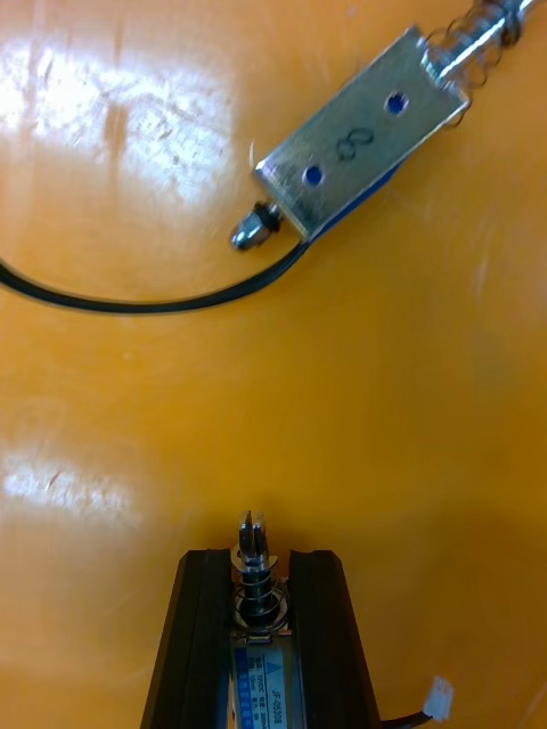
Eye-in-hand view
Give me the range from the camera to the point at [217, 619]. I need it in millimeters.
It's roughly 81 mm from the lens.
Quick one: depth of the point at [334, 477], in millimeters?
I'd say 100 mm.
Please tell me the depth of the point at [57, 215] as seen from the camera. I need it in millimeters.
I'd estimate 82 mm.
Give me the range from the camera to the point at [426, 317]. I need it in millimeters.
I'd estimate 89 mm.
Camera-to-point at [105, 606] range, in millimeters?
Its depth is about 112 mm.
